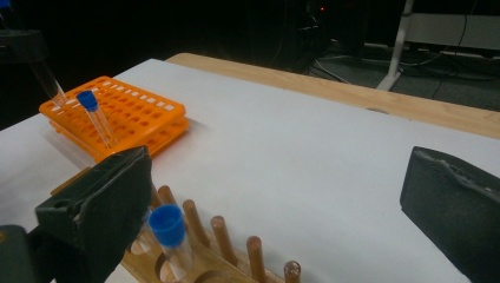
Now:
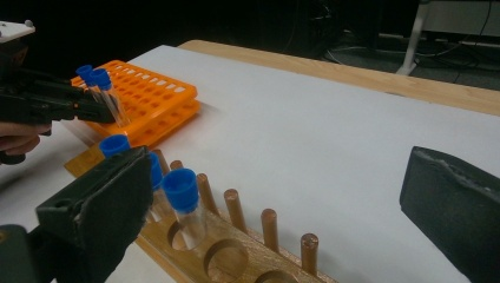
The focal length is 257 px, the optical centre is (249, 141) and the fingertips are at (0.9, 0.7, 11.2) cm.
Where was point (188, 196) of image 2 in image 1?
[173, 233]
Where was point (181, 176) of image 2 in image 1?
[167, 213]
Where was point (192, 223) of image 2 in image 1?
[179, 254]
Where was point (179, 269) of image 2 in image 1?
out of view
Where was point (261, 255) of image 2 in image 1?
out of view
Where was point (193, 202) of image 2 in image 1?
[180, 236]
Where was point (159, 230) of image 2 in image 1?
[147, 261]
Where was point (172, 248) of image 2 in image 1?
[160, 280]
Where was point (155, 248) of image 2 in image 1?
[142, 280]
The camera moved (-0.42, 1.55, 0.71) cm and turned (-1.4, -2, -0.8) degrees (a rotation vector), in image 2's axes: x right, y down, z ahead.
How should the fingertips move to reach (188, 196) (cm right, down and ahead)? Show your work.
Match in image 1: (173, 233)
Lens distortion: small
Without the rotation = (173, 233) rotated by (1.4, 2, 0.8) degrees = (182, 224)
Parallax in y = 224 - 196 = 28 px
Pixels from centre = 224 - 141 = 83 px
Depth = (focal length · move down - pixels from centre · move ahead) / parallax = (257 · 1.55 - 83 · 0.71) / 28 = (398.35 - 58.93) / 28 = 339.42 / 28 = 12.1 cm
Right of the camera = (x - centre x) · depth / focal length = (188 - 249) · 12.1 / 257 = -2.9 cm
Down from the camera = (y - centre y) · depth / focal length = (196 - 141) · 12.1 / 257 = 2.6 cm
Offset = (right, down, depth) - fingertips = (-2.9, 2.6, 12.1) - (0.9, 0.7, 11.2) = (-3.8, 1.9, 0.9) cm
Would closing now pinch that exact spot? no
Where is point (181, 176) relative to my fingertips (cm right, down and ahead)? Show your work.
Match in image 1: (167, 213)
Lens distortion: small
Without the rotation = (167, 213) rotated by (1.4, 2, 0.8) degrees = (176, 204)
Parallax in y = 204 - 176 = 28 px
Pixels from centre = 204 - 141 = 63 px
Depth = (focal length · move down - pixels from centre · move ahead) / parallax = (257 · 1.55 - 63 · 0.71) / 28 = (398.35 - 44.73) / 28 = 353.62 / 28 = 12.6 cm
Right of the camera = (x - centre x) · depth / focal length = (181 - 249) · 12.6 / 257 = -3.3 cm
Down from the camera = (y - centre y) · depth / focal length = (176 - 141) · 12.6 / 257 = 1.7 cm
Offset = (right, down, depth) - fingertips = (-3.3, 1.7, 12.6) - (0.9, 0.7, 11.2) = (-4.2, 1.0, 1.4) cm
Would closing now pinch that exact spot? maybe
